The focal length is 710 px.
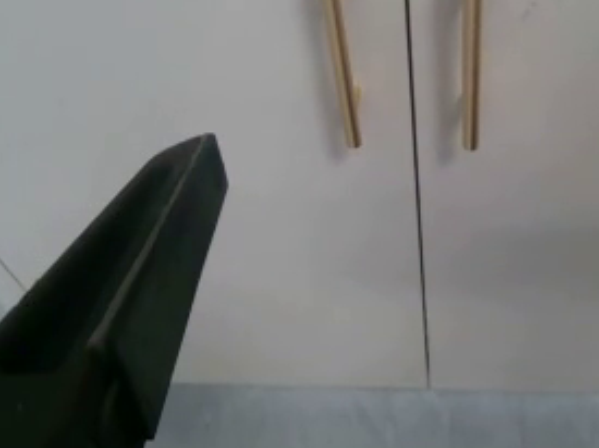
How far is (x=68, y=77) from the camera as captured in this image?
1.724ft

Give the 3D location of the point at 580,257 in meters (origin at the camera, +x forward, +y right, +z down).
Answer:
(0.623, 0.261, 0.032)

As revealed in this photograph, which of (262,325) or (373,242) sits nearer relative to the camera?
(373,242)

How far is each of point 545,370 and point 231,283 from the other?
39.1 centimetres

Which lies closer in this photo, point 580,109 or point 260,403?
point 580,109

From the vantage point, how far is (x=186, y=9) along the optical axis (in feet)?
1.50

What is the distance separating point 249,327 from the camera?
0.81 m

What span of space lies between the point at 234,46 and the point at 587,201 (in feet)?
1.01

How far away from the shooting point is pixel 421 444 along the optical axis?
38.25 inches

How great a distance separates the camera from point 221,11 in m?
0.46

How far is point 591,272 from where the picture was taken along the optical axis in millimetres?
641

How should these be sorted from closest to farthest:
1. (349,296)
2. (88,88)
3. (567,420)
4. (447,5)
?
(447,5) < (88,88) < (349,296) < (567,420)

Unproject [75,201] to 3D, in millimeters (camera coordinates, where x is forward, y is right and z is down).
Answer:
(656, -188, -21)

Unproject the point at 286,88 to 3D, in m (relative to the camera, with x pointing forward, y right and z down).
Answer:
(0.503, -0.007, -0.096)

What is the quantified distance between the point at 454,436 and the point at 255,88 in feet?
2.14

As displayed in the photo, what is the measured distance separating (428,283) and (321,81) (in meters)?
0.28

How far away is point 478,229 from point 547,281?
0.11 m

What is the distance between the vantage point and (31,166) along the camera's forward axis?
62.3cm

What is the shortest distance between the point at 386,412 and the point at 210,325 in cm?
33.2

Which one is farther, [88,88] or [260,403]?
[260,403]

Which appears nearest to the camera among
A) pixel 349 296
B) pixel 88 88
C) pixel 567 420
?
pixel 88 88

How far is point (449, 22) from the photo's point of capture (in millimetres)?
432

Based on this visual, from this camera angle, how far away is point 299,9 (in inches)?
17.51
